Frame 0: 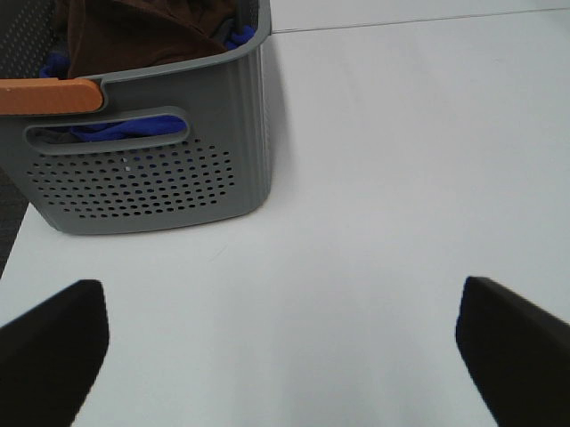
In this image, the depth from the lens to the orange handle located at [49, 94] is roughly 29.8 cm.
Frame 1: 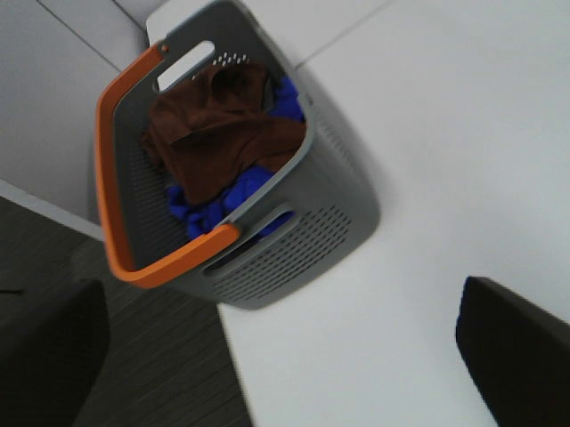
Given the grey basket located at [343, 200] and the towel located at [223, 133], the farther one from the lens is the towel.
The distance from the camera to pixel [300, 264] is 49.7 cm.
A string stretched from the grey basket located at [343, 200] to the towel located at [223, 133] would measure 20.7 cm.
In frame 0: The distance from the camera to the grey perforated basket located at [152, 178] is 38.4 cm.
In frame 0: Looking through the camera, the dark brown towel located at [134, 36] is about 49.3 cm away.
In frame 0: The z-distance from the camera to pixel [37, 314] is 9.5 cm.
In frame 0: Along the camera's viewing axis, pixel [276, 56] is 65.6 cm out.
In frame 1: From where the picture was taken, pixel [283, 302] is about 55.4 cm away.
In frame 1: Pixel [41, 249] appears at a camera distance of 217.0 cm.
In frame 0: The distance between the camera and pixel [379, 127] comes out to 54.1 cm.
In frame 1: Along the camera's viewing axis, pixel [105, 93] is 65.2 cm out.
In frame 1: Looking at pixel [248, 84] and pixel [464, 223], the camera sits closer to pixel [464, 223].
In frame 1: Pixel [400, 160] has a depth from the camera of 55.8 cm.
